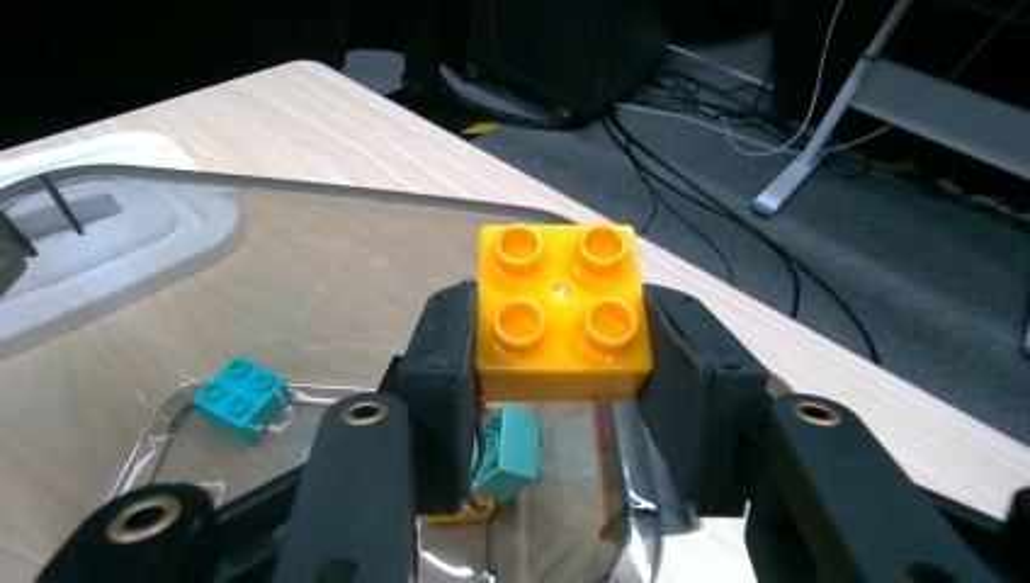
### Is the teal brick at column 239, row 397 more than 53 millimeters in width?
No

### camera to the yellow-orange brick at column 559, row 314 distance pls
Roughly 97 millimeters.

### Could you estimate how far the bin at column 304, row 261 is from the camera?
246 millimeters or so.

